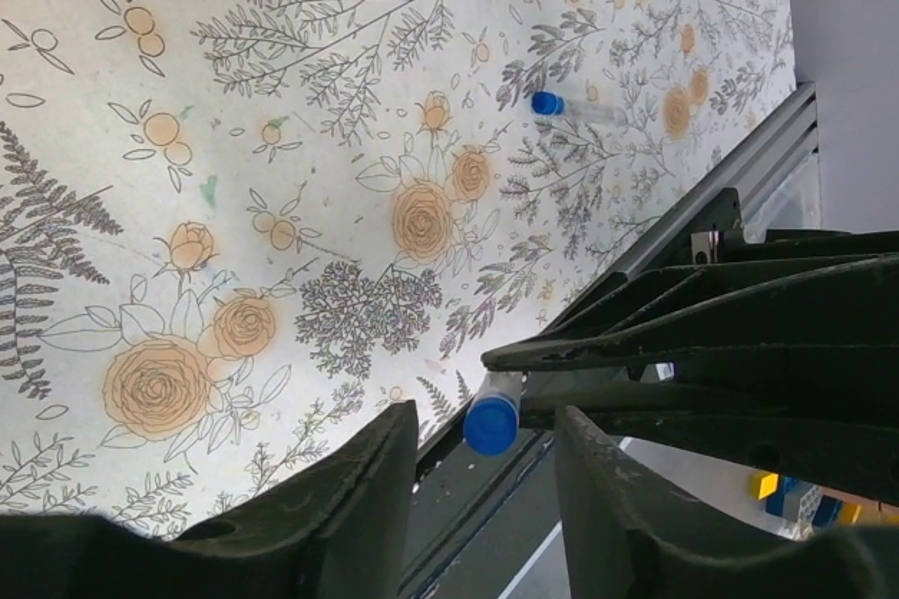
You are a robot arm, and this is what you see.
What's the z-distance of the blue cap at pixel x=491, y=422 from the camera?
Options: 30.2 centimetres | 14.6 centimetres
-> 14.6 centimetres
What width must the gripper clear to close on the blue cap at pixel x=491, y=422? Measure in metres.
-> 0.013 metres
